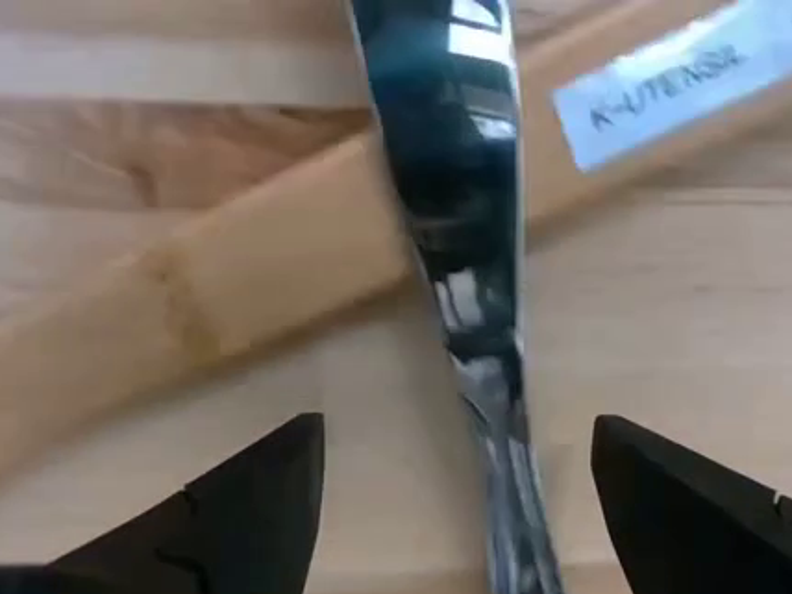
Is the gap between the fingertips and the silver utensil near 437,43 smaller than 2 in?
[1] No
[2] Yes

[1] No

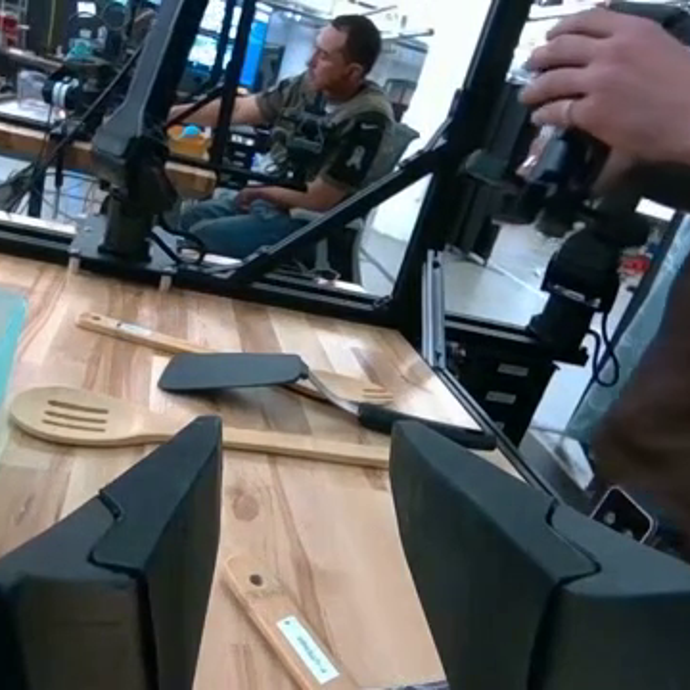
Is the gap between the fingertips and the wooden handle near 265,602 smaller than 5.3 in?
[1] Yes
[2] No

[2] No

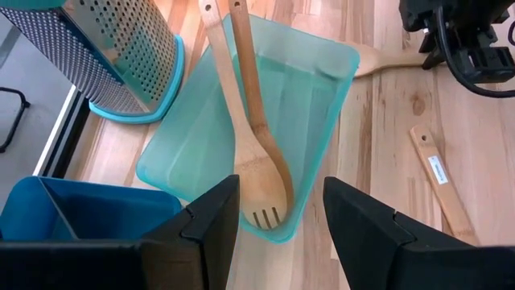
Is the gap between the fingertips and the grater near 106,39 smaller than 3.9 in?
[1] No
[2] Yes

[1] No

